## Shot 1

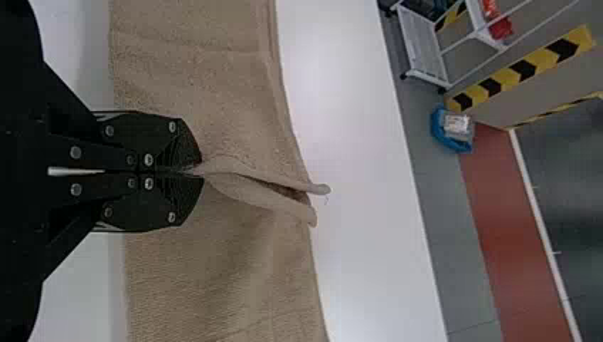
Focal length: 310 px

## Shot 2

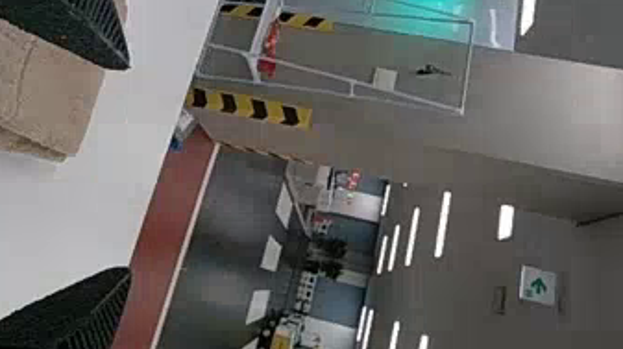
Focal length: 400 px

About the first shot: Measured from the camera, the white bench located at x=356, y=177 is 0.396m away.
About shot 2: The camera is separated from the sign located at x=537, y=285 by 2.789m.
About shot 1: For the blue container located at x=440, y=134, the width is 0.264m.
